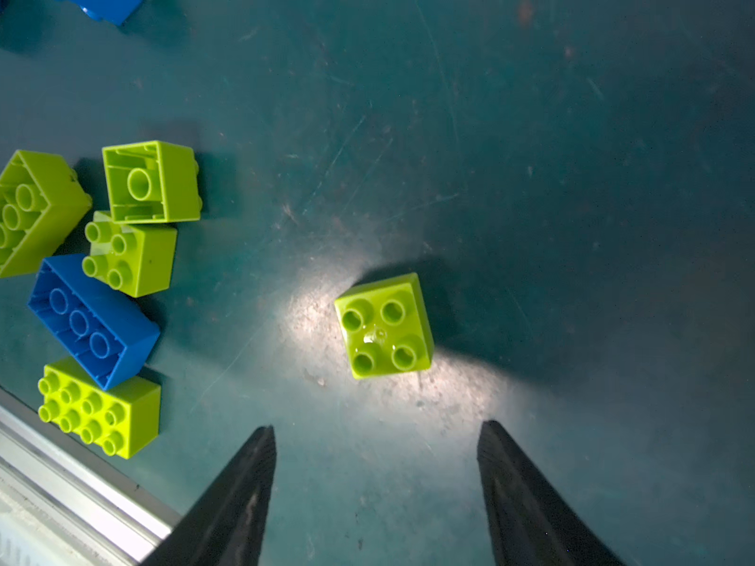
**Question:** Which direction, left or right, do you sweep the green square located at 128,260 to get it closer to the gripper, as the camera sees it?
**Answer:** Right

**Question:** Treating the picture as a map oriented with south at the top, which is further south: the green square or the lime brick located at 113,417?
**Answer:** The green square

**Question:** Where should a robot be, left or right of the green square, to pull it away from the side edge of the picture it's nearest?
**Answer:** Right

